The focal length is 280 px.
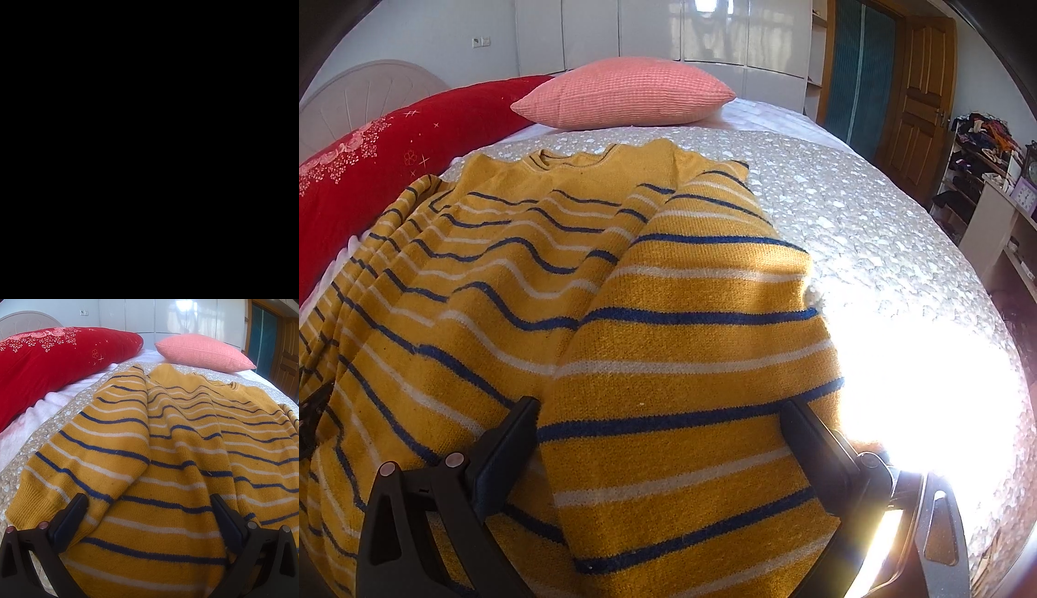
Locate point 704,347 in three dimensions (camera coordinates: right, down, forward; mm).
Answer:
(17, 13, 114)

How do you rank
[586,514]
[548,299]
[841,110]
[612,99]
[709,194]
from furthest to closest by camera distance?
[841,110]
[612,99]
[709,194]
[548,299]
[586,514]

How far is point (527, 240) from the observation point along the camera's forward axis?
16.6 cm

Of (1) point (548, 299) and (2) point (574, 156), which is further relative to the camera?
(2) point (574, 156)

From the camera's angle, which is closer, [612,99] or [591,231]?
[591,231]

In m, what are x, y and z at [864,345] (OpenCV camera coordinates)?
(0.109, 0.016, 0.125)

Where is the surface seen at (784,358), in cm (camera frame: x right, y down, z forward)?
(5.4, 1.9, 11.8)

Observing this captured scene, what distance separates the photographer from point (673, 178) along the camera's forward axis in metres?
0.238

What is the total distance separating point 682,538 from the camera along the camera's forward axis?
72mm

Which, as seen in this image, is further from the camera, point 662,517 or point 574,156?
point 574,156

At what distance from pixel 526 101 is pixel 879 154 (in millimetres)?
3281

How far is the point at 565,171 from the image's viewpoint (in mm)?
270

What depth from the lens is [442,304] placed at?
14.1 centimetres

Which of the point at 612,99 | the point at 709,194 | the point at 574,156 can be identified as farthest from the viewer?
the point at 612,99

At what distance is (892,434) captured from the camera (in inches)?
3.58

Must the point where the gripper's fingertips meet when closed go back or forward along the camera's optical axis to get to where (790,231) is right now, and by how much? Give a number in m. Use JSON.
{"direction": "forward", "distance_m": 0.065}

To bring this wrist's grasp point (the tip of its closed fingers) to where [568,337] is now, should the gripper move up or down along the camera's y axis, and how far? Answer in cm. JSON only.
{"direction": "up", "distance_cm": 2.6}

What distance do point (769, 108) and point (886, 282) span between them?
3.189ft

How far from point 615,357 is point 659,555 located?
0.074 m

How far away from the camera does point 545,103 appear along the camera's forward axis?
40.6 centimetres

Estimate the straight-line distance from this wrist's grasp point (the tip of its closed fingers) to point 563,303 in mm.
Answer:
69

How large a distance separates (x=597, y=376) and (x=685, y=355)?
0.035 meters

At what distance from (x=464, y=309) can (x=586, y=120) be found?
0.513 metres

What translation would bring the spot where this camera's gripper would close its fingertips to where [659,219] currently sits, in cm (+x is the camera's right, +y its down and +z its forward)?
(-0.3, -9.0, 2.1)

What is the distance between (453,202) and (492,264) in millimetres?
217

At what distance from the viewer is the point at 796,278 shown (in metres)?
0.141

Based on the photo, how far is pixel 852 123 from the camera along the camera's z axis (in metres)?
1.938
